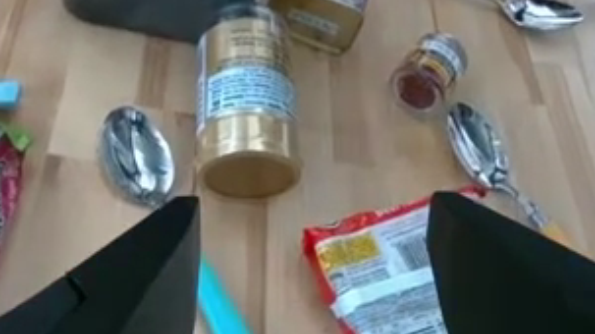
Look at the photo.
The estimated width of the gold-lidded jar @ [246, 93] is 0.056m.
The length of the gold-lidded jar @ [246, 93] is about 0.117m.
